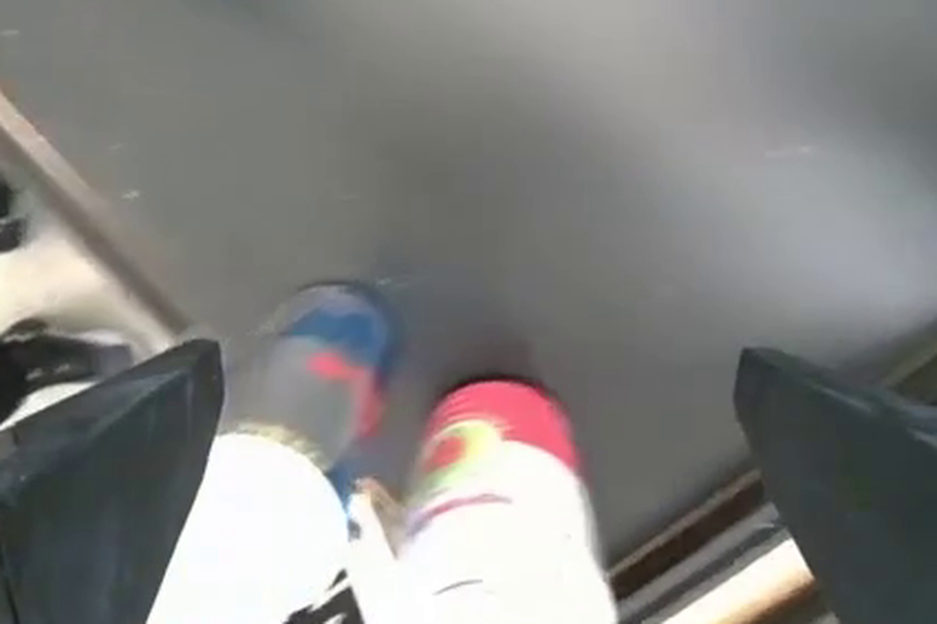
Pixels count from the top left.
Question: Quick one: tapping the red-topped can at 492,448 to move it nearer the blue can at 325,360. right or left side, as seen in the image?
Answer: right

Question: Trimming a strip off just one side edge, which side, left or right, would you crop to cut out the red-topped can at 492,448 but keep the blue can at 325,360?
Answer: right

